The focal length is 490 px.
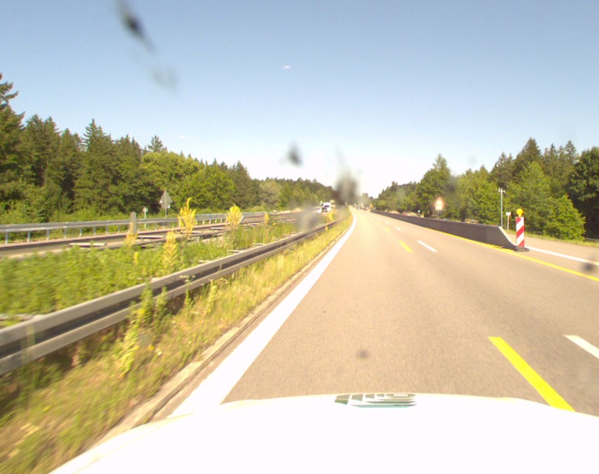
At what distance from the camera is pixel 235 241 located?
1178 centimetres

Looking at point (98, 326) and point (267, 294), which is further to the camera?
point (267, 294)

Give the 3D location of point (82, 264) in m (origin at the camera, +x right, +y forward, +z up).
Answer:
(-2.21, 5.56, -0.27)

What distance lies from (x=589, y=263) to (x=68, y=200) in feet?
161

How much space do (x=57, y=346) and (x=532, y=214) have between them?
3880 cm

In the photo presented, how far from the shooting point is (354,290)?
9.43 m

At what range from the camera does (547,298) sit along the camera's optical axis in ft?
25.6

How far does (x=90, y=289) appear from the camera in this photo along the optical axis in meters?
5.03

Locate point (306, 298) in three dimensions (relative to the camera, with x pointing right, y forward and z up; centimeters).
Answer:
(17, 886, -105)

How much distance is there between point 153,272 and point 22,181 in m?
47.3

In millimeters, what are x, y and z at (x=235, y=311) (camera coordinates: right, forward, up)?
(-799, 6843, -958)

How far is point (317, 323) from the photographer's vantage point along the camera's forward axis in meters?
6.80

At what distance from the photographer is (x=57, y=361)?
4361 mm

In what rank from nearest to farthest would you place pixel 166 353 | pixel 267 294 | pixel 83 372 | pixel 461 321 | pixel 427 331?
1. pixel 83 372
2. pixel 166 353
3. pixel 427 331
4. pixel 461 321
5. pixel 267 294

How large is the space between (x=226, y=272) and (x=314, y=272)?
167 inches

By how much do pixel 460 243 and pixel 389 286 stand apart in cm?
1212

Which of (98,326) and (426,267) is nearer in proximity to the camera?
(98,326)

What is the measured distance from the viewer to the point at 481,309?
7.13 m

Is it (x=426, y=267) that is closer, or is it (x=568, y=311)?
(x=568, y=311)

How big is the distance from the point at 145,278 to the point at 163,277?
283 millimetres

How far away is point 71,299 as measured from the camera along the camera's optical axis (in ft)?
15.0

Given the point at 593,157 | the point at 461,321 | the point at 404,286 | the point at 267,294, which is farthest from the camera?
the point at 593,157

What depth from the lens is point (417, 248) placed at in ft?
61.1
